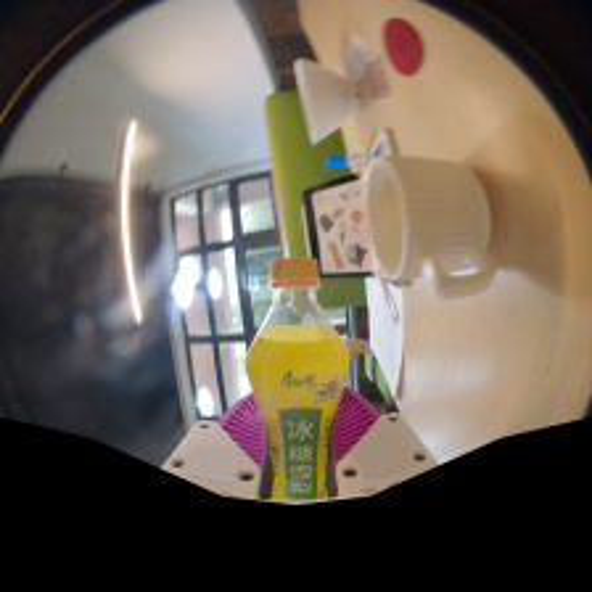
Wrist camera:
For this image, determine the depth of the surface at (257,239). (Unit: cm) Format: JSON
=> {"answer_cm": 315.0}
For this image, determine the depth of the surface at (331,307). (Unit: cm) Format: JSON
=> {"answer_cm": 122.0}
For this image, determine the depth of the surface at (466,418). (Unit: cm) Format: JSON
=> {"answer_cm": 13.9}
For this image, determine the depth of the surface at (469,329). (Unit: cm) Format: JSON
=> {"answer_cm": 15.3}
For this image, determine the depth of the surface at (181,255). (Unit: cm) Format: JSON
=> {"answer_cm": 324.3}
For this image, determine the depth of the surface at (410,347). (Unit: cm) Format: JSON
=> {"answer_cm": 31.1}
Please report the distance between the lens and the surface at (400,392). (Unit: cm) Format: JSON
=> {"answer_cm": 36.2}
